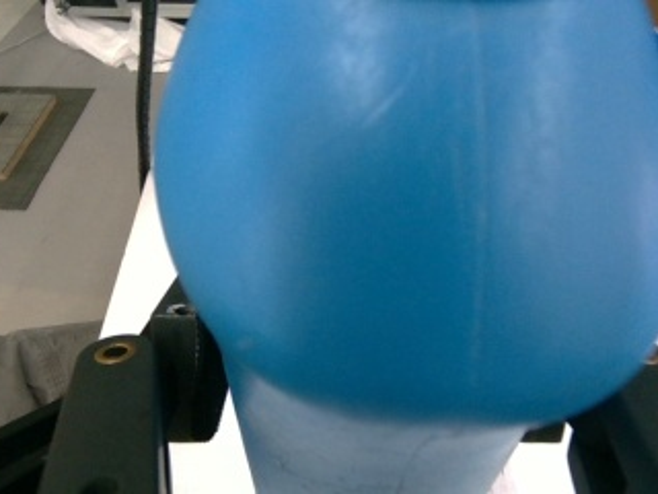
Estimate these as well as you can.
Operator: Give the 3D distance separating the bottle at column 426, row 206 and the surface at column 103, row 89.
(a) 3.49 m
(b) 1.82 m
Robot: b
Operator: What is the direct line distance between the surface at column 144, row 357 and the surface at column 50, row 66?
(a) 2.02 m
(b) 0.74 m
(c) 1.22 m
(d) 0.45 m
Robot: a
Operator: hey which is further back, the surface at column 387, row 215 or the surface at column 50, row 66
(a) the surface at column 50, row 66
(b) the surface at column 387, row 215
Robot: a
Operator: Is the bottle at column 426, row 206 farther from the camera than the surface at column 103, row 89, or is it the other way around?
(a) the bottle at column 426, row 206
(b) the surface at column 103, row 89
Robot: b
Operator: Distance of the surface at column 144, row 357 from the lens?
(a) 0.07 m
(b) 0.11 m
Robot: a
